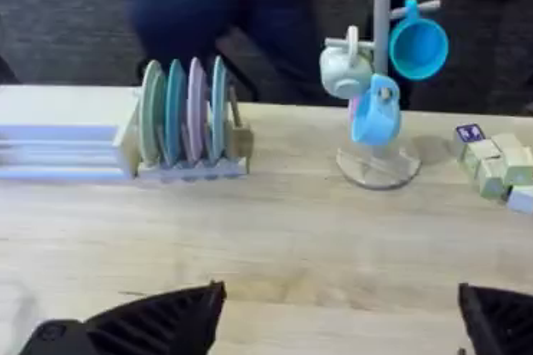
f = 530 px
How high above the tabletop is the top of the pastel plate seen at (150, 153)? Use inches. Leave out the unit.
4.6
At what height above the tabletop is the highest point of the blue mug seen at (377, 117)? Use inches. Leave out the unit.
5.2
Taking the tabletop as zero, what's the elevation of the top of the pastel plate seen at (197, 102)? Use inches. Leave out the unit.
4.6
